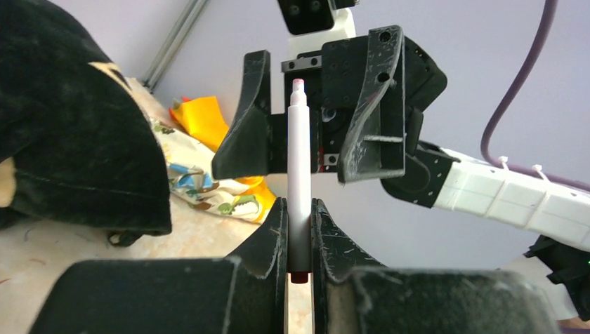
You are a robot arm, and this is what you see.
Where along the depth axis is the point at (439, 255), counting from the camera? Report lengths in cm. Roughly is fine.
It's about 68 cm away.
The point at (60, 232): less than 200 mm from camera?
No
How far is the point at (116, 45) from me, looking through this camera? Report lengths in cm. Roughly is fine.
Maybe 69 cm.
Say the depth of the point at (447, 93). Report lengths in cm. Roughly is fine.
Looks like 61 cm.
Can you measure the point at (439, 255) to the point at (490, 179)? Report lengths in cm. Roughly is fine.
roughly 44 cm
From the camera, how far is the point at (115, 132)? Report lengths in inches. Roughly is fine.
Depth: 13 in.
